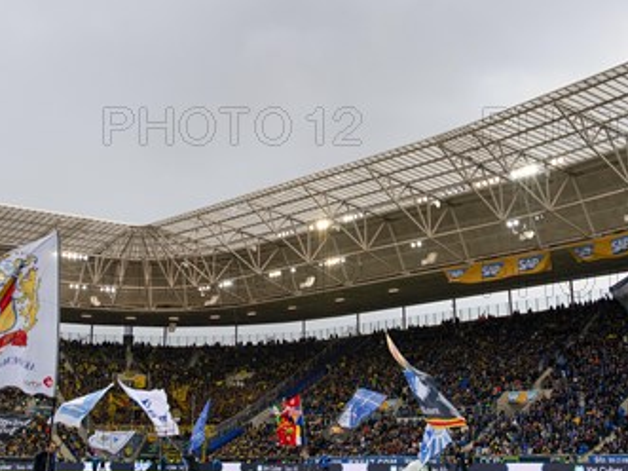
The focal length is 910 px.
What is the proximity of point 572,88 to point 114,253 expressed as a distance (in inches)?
1718

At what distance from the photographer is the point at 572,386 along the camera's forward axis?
2442 inches

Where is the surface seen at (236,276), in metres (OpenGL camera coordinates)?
(-6.49, -3.37, -75.90)

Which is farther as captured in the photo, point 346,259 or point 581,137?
point 346,259

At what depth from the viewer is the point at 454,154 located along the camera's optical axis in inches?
2040

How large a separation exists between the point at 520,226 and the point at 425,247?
26.9 ft

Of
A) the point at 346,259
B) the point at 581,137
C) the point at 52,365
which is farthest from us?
the point at 346,259

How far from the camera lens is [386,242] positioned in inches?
2626

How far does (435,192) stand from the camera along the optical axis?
195 feet

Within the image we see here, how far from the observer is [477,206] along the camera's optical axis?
199 ft

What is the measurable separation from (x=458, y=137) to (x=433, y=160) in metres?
3.43

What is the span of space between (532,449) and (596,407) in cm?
508

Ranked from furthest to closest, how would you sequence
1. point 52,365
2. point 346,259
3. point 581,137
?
point 346,259, point 581,137, point 52,365

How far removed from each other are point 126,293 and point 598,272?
127 ft

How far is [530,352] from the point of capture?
68.7 m

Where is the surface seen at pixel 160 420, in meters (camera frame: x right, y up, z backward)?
(-8.23, -9.86, -49.07)

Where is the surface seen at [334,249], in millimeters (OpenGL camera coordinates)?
(1577, -1052, -69276)

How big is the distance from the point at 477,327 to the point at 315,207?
2155cm

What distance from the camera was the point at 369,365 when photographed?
3109 inches

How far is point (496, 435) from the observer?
2413 inches

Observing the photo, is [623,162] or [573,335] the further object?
[573,335]

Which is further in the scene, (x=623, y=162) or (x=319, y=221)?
(x=319, y=221)

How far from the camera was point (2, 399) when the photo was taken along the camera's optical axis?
252ft
